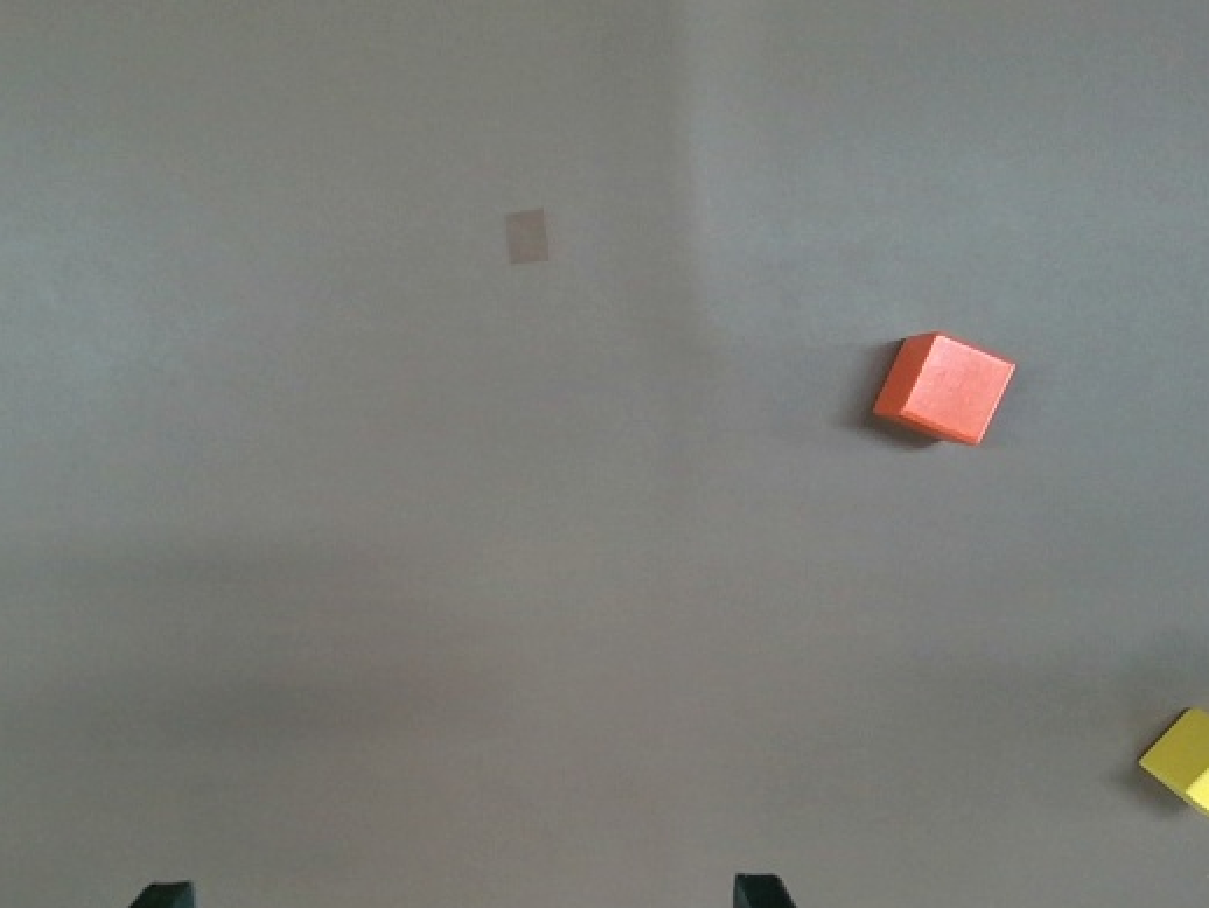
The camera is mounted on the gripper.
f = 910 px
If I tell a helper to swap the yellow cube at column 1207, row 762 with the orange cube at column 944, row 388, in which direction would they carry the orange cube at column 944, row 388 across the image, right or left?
right
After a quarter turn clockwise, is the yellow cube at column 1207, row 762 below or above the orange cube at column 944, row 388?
below
